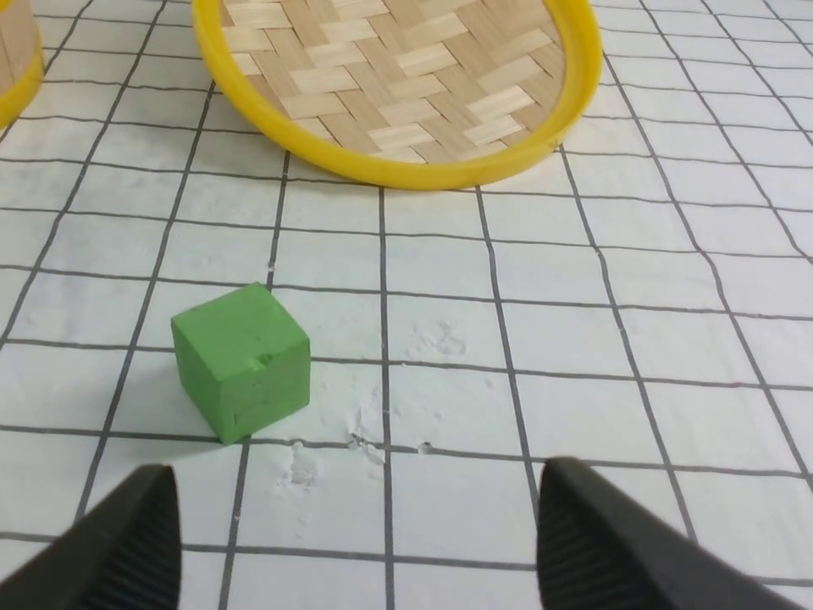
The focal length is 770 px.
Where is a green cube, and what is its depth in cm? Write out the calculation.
Pixel: (240, 337)
Edge pixels: (214, 300), (275, 421)
Size in pixels = √((275 − 214)² + (421 − 300)²) = 136 px
True size ≈ 4.6 cm
Distance from the camera = focal length × true size / size in pixels = 770 × 4.6 / 136 = 26.0 cm
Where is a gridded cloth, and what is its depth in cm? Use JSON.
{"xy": [586, 310], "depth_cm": 31.8}
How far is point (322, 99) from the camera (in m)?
0.401
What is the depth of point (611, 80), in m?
0.470
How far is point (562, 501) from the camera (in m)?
0.106
